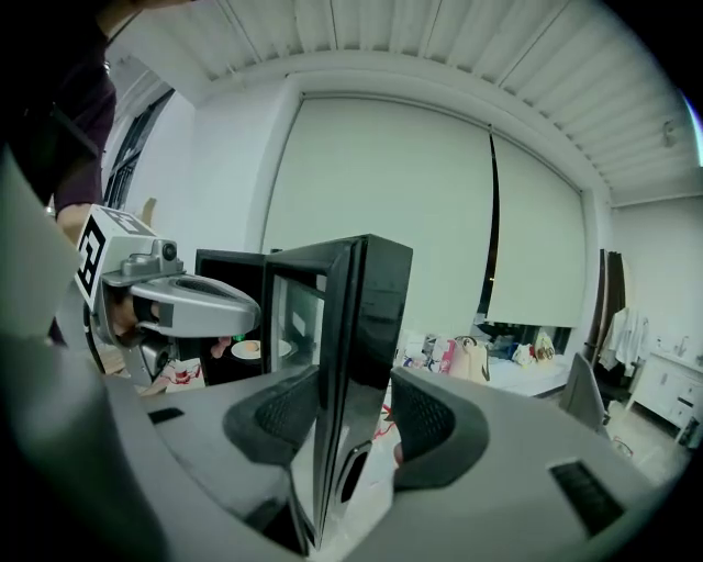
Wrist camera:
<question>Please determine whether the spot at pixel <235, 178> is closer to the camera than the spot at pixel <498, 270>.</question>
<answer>Yes.</answer>
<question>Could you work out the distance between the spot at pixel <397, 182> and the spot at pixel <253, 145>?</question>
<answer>Approximately 1064 millimetres.</answer>
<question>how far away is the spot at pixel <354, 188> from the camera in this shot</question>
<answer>Approximately 1067 millimetres.</answer>
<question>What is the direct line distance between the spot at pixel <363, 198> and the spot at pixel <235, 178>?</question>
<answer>Approximately 909 millimetres.</answer>
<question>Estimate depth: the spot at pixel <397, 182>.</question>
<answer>Approximately 1060 millimetres.</answer>
